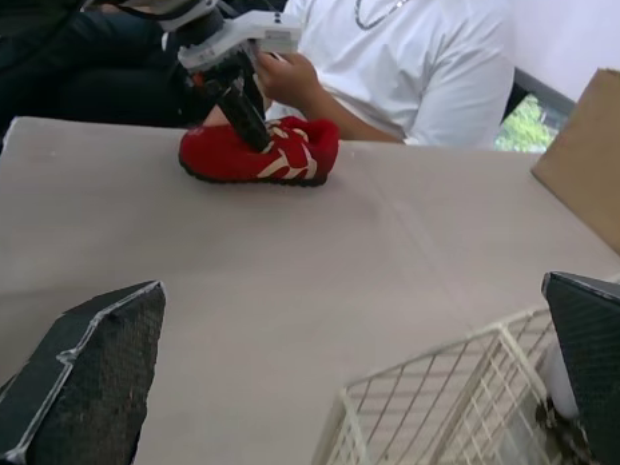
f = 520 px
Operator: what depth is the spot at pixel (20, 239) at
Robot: The z-distance from the camera to the spot at pixel (20, 239) is 411 mm.
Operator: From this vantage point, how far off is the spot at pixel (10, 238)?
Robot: Looking through the camera, the spot at pixel (10, 238) is about 411 mm away.
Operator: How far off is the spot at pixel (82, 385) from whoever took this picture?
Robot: From where the picture was taken, the spot at pixel (82, 385) is about 67 mm away.
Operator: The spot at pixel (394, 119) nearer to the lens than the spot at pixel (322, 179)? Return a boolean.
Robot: False
